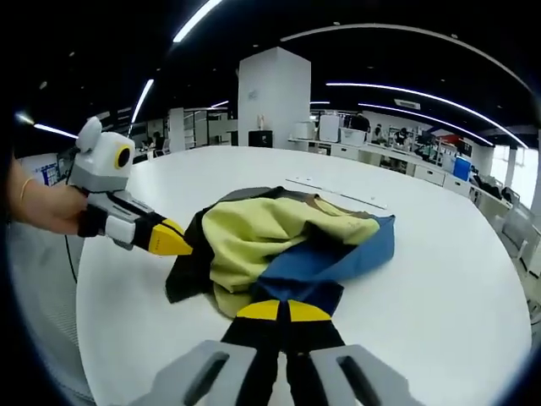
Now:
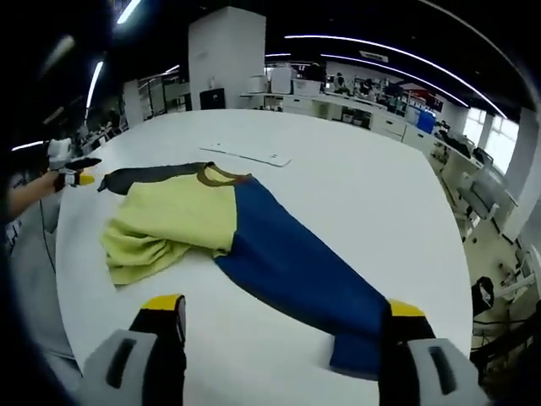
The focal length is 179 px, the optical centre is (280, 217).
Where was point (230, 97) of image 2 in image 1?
[278, 141]
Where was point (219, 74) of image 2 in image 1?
[268, 115]
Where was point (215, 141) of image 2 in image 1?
[301, 177]
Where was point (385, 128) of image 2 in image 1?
[426, 179]
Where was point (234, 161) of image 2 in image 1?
[336, 198]
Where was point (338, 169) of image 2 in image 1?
[426, 214]
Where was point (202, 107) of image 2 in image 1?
[250, 147]
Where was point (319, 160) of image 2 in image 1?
[408, 205]
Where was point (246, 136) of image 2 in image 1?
[330, 176]
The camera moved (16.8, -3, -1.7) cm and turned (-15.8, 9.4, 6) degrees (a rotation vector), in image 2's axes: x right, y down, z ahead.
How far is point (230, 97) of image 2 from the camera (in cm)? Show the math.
In image 1: (278, 141)
Lens distortion: too large to triangulate
Depth ~ 229.2 cm
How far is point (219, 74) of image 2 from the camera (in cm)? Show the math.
In image 1: (268, 115)
Lens distortion: too large to triangulate
Depth ~ 196.1 cm
